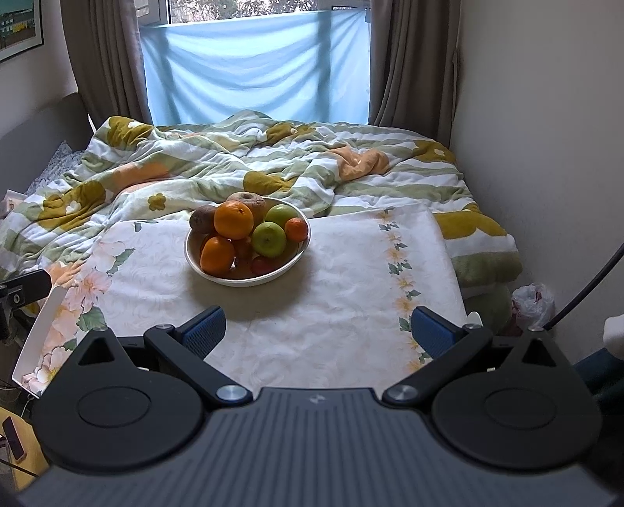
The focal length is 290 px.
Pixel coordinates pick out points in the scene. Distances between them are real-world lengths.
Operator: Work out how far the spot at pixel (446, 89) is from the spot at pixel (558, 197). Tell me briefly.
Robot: Around 0.861 metres, point to point.
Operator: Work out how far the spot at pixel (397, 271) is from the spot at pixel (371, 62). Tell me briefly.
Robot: Around 1.262 metres, point to point.
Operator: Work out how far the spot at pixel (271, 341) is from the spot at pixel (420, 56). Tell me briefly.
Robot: Around 1.434 metres, point to point.
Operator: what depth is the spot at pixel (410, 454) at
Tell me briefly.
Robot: It's roughly 0.039 metres from the lens.
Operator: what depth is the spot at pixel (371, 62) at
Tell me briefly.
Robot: I'd estimate 1.248 metres.
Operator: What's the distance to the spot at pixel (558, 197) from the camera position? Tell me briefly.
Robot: Somewhere near 0.600 metres.
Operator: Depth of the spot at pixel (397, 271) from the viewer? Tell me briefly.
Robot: Approximately 0.427 metres.
